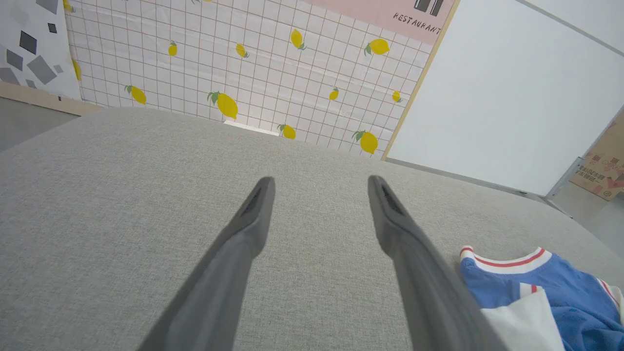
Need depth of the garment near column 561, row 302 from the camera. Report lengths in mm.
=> 242 millimetres
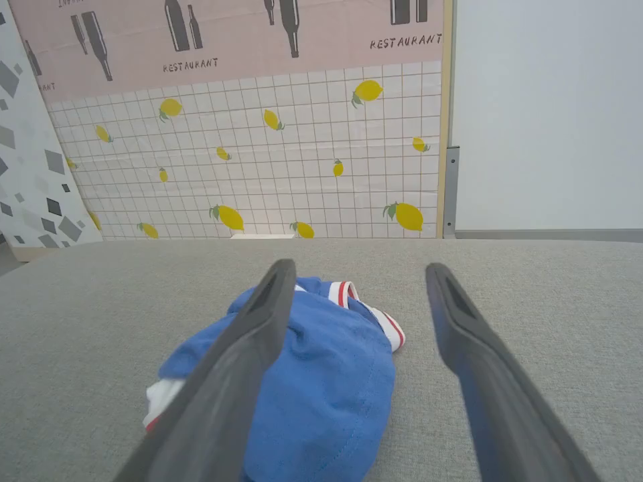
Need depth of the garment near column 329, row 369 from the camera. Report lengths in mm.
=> 193 millimetres
